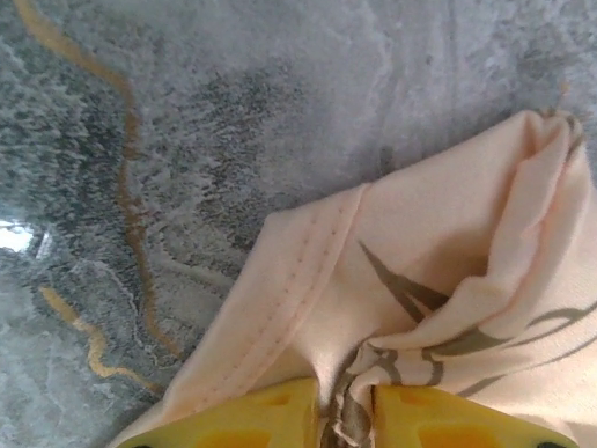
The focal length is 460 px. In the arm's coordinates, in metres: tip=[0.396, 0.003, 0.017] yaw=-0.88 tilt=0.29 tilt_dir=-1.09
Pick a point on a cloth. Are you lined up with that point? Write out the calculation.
Cloth: at (477, 274)
Where the gripper would land: (341, 399)
Gap right in the picture: about 0.022 m
Gap up in the picture: about 0.031 m
Picture right, in the arm's axes = (cos(yaw), sin(yaw)) = (cos(-0.88), sin(-0.88)) = (0.637, -0.771)
Picture up, in the arm's axes = (-sin(yaw), cos(yaw)) = (0.771, 0.637)
Move = gap right * picture right + gap up * picture up = 0.022 * (0.637, -0.771) + 0.031 * (0.771, 0.637) = (0.038, 0.003) m
Goal = tip + move = (0.396, 0.003) + (0.038, 0.003) = (0.434, 0.006) m
Length of the move = sqrt(0.038^2 + 0.003^2) = 0.038 m
Lined up (within 0.02 m)? 0.038 >= 0.02, so no
